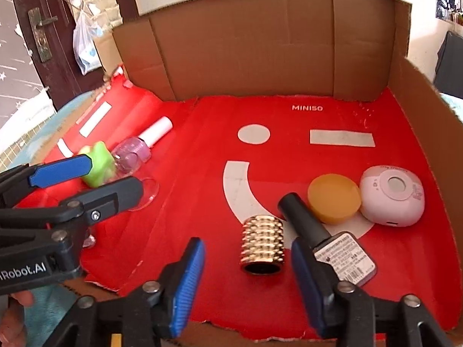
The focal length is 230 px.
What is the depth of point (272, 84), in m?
0.260
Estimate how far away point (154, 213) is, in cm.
17.6
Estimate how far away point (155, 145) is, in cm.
23.8
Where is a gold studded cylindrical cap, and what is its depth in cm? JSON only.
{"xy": [262, 256], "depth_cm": 12.1}
